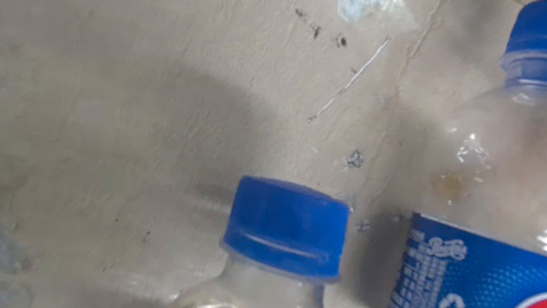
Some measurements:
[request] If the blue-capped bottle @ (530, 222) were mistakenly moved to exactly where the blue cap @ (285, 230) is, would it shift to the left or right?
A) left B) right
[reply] A) left
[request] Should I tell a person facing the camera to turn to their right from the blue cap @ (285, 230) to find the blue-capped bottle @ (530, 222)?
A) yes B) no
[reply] B) no
